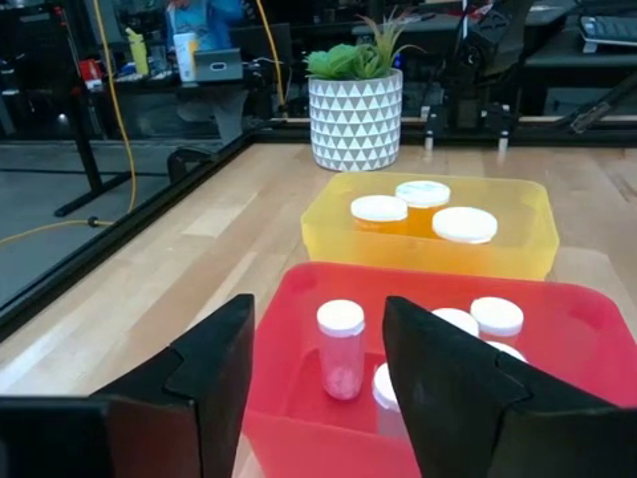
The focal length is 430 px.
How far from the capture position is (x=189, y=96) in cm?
203.9

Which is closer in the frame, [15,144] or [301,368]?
[301,368]

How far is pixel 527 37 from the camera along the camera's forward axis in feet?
3.159

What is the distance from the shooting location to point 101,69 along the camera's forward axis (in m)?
2.197

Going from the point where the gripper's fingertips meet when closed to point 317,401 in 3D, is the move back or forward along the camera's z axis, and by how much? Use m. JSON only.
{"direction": "forward", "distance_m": 0.161}

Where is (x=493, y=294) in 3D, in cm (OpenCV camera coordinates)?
(10.4, 3.3, 26.7)

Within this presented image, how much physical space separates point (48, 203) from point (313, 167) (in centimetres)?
266.9

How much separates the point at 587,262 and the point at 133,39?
8.172 ft

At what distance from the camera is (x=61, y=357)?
12.25 inches

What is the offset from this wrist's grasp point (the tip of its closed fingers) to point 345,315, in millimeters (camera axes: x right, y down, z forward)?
(14, 23, 136)

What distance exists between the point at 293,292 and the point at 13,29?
253.1cm

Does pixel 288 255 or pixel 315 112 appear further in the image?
pixel 315 112

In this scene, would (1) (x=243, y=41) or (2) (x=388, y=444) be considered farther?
(1) (x=243, y=41)

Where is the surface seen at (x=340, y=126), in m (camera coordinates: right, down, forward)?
(0.029, -0.155, 0.599)

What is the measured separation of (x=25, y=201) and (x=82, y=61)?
1.211 m

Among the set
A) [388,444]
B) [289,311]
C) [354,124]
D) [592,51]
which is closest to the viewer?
[388,444]

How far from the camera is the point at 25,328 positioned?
343 millimetres

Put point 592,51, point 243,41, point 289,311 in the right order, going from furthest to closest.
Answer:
point 243,41, point 592,51, point 289,311

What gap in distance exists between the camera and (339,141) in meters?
0.610

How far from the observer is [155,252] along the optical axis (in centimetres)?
44.8

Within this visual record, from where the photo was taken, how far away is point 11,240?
7.262 feet

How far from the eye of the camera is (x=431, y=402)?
7.9cm

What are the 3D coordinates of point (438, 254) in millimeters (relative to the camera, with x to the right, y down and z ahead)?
(85, 11, 313)

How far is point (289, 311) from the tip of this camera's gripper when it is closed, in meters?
0.172

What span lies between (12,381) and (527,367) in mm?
346

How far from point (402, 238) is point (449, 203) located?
12.2cm

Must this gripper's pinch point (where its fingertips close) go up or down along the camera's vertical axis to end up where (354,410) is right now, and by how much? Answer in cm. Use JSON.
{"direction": "down", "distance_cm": 8.5}
